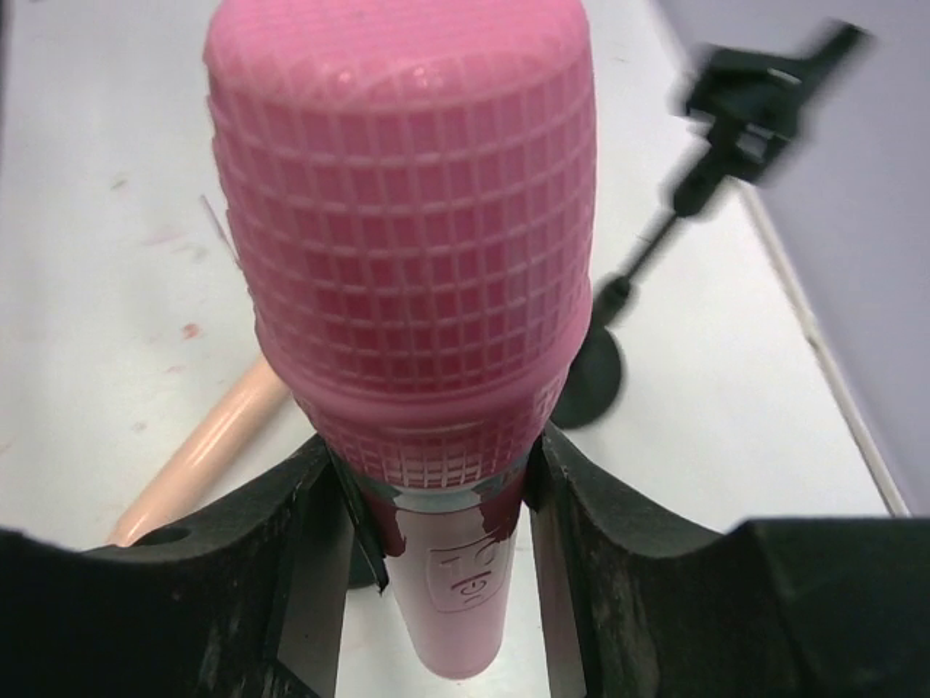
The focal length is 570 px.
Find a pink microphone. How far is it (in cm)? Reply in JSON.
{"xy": [404, 141], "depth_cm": 5.4}
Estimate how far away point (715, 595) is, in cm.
4.3
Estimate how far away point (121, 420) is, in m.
0.44
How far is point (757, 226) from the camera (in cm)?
58.3
